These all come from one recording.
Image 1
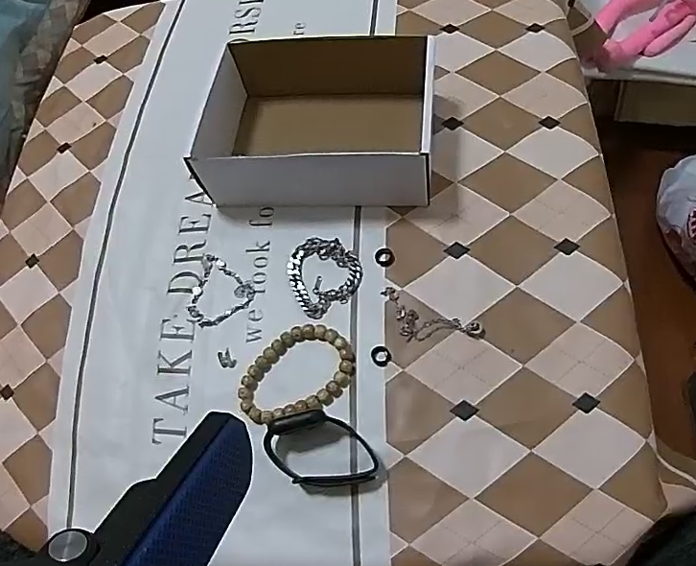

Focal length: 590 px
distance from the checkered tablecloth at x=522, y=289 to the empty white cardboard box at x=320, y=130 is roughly 215 millimetres
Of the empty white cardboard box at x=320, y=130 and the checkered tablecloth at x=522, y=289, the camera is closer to the checkered tablecloth.
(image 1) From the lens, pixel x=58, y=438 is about 421 millimetres away.
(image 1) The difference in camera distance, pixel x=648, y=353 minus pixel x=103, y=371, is 352 millimetres.
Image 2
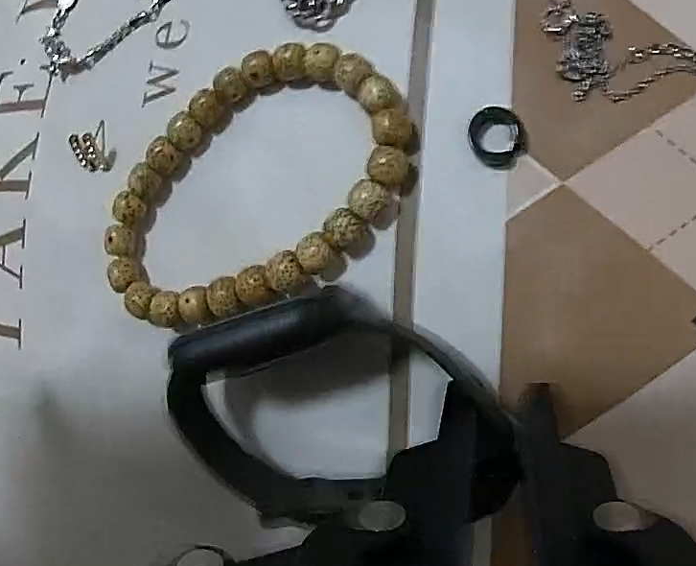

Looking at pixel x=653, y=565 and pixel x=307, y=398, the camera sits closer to pixel x=653, y=565.
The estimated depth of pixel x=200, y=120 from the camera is 146 millimetres.
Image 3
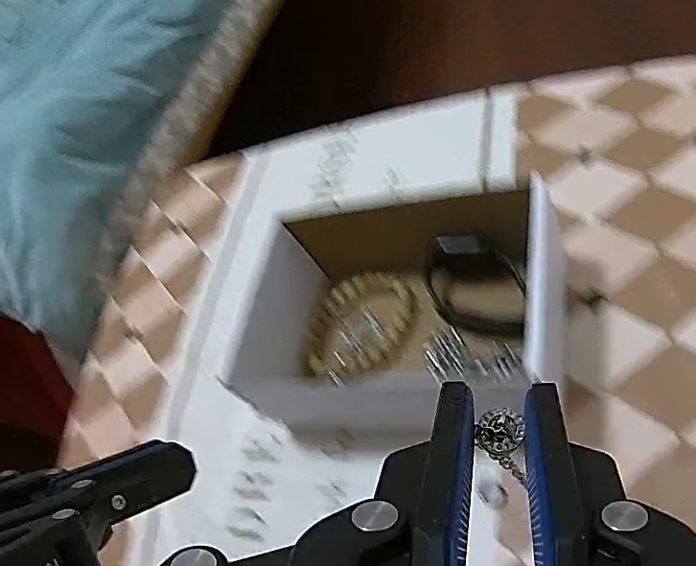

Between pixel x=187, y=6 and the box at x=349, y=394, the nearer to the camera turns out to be the box at x=349, y=394.
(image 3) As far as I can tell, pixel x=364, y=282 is 403 millimetres from the camera.
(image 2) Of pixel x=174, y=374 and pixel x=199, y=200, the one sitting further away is pixel x=199, y=200.
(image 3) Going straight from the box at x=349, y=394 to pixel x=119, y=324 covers 319 millimetres.
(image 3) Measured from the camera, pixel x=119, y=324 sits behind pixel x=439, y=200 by 194 millimetres.
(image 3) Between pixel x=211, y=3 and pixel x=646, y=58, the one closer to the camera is pixel x=211, y=3.
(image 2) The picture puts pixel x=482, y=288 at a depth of 128 millimetres.
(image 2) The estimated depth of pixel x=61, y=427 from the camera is 162 millimetres.
